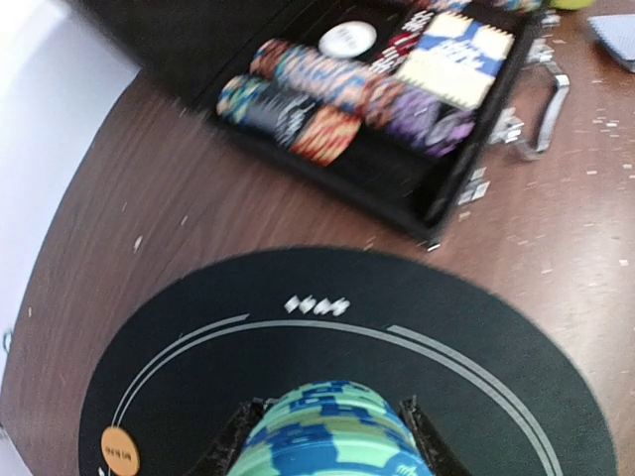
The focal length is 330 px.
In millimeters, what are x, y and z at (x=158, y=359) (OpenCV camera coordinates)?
(-136, 90, 235)

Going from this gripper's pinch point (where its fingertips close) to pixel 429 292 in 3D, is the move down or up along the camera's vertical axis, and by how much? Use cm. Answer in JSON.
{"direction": "up", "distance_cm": 2.4}

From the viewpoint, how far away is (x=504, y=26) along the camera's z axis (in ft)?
0.708

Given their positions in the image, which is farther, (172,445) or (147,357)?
(147,357)

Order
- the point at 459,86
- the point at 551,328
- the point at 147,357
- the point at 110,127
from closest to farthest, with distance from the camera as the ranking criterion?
the point at 551,328, the point at 459,86, the point at 147,357, the point at 110,127

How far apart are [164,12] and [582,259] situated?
356mm

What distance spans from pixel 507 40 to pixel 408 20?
0.292ft

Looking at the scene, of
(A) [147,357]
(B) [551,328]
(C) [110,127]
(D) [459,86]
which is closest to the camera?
(B) [551,328]

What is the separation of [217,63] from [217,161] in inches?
3.34

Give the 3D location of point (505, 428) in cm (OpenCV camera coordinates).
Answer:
(11.4, 11.5, 17.0)

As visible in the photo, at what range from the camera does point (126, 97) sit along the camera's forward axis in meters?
0.337

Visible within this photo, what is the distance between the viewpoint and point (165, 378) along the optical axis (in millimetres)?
230

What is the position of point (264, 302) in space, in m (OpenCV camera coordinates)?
(-0.043, 0.038, 0.227)

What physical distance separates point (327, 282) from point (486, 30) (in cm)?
24.0

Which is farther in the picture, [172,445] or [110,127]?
[110,127]

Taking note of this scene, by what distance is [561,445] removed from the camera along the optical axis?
15.7 centimetres

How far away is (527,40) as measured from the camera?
0.195 metres

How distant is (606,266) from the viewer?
18.0 cm

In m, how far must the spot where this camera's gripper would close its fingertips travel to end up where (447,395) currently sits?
0.125

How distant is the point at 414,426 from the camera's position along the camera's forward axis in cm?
7.5

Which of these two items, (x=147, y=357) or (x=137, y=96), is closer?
(x=147, y=357)

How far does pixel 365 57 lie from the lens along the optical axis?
0.256m

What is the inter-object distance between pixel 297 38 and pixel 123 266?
0.261 meters

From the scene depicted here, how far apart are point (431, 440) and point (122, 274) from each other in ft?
0.958

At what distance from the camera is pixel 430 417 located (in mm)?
184

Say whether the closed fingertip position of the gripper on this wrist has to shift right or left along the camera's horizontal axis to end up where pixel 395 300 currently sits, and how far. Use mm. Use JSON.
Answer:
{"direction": "right", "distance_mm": 43}

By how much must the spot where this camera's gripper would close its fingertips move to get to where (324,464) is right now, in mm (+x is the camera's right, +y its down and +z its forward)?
(-1, -16, -46)
